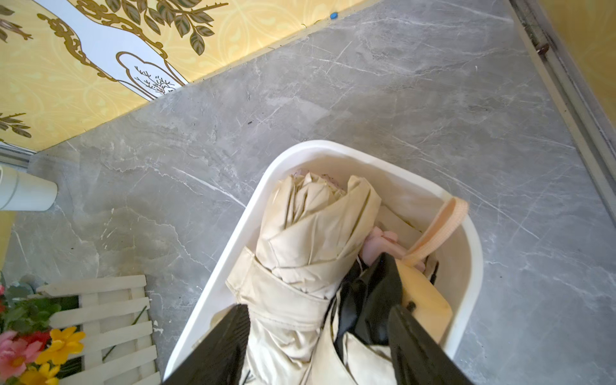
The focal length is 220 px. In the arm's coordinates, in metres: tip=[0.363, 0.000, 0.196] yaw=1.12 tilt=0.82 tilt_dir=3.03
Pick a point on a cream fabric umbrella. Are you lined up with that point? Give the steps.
Cream fabric umbrella: at (317, 223)
Spot straight below the gripper: (335, 304)
Gap right in the image ~ -0.011 m
Gap up in the image ~ 0.045 m
Image right, in the arm's axes = (cos(yaw), sin(yaw)) = (cos(1.12), sin(1.12)) = (0.436, 0.900)
Image up, in the arm's axes = (-sin(yaw), cos(yaw)) = (-0.900, 0.436)
Move = gap right * image right + gap up * image up = -0.011 * (0.436, 0.900) + 0.045 * (-0.900, 0.436) = (-0.045, 0.010) m
Target = tip + move = (0.363, 0.000) + (-0.045, 0.010) = (0.318, 0.010) m
Distance to move = sqrt((-0.045)**2 + 0.010**2) = 0.046 m
Lined up (within 0.02 m)? 0.046 >= 0.02, so no
